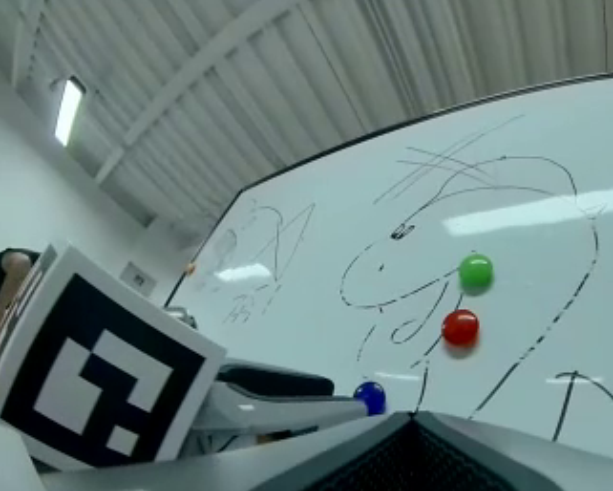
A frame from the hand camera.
Guess how far the spot at pixel (570,402) is from the lens. Round it.
11 cm.
How much further away from here is the spot at pixel (296,149) than the spot at pixel (283,46)? Round it.
60 cm.
I need to know if the spot at pixel (239,222) is closer than 40 cm to the camera.
No.
Estimate how far from the lens the spot at pixel (178,304) is. Round it.
64 cm.
Please identify which of the spot at pixel (518,444) and the spot at pixel (537,402) is nearest the camera.
The spot at pixel (518,444).
If you stretched a string from the spot at pixel (537,402) straight to the spot at pixel (570,402), how long would it be? Round it.
2 cm.
